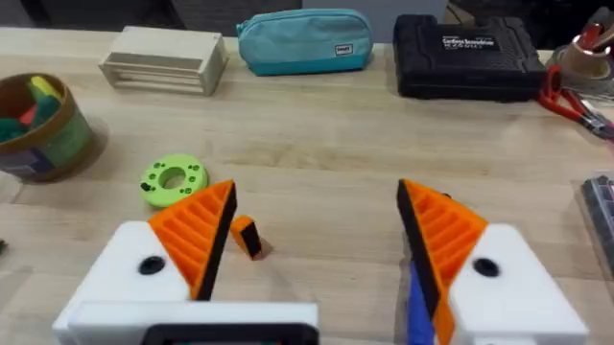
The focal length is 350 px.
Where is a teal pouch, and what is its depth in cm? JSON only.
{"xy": [305, 40], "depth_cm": 60.3}
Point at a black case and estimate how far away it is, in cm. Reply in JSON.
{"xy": [467, 54], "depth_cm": 57.1}
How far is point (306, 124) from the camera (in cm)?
57.3
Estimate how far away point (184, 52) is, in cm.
60.2
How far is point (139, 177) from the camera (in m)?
0.516
